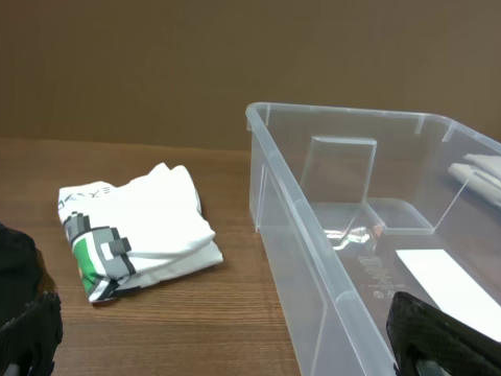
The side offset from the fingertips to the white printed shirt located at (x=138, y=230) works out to 8.9 centimetres left.
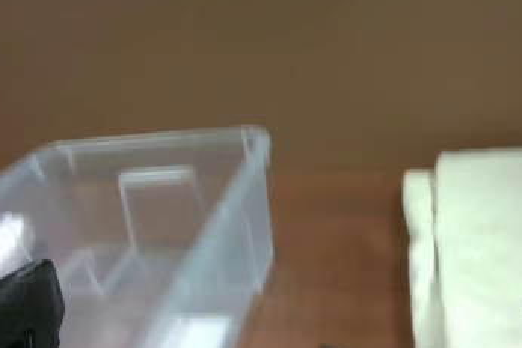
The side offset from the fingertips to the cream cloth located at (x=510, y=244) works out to 17.0 centimetres right.
